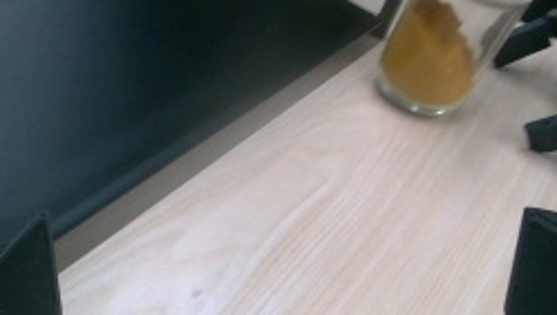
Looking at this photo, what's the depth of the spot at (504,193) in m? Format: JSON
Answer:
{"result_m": 0.27}
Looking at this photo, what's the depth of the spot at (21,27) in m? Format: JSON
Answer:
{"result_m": 0.26}
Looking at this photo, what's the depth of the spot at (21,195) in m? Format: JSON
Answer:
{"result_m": 0.18}
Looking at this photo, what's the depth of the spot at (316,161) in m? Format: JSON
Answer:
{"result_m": 0.25}
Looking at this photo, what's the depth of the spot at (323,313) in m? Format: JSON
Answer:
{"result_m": 0.19}
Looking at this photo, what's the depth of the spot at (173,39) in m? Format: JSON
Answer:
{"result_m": 0.28}
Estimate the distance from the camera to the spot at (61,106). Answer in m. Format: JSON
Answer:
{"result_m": 0.22}
